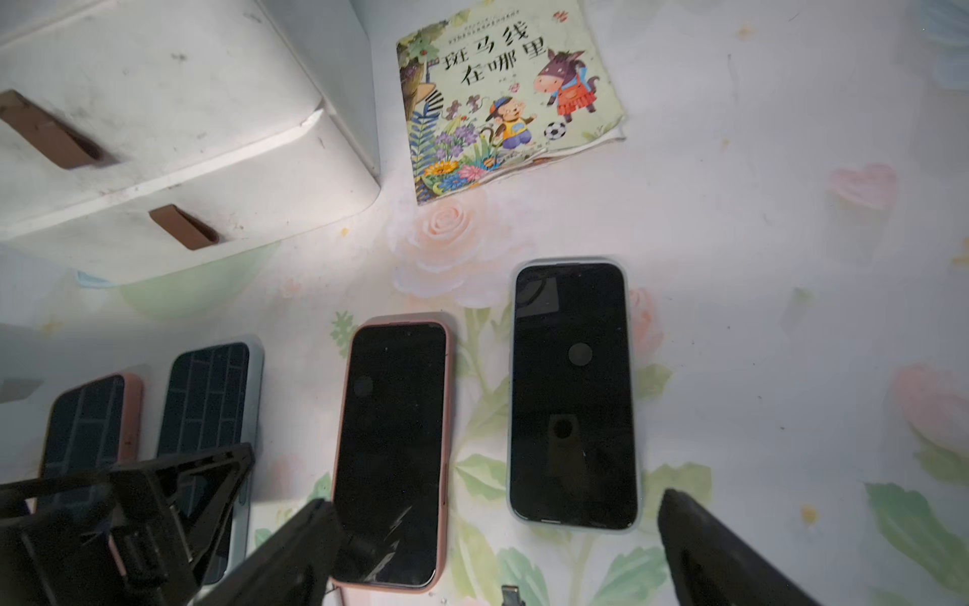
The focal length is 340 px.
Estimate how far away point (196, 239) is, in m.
0.260
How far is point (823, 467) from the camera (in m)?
0.180
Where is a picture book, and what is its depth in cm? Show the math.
Pixel: (506, 87)
Endpoints: (406, 117), (598, 54)
Span in the image = √((598 - 406)² + (117 - 54)²) = 202 px
True span ≈ 17.2 cm
Distance from the camera = focal length · true span / span in the image = 340 · 17.2 / 202 = 29.0 cm
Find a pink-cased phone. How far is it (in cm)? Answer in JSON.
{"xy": [415, 318], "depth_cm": 23.9}
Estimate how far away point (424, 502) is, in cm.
20.6
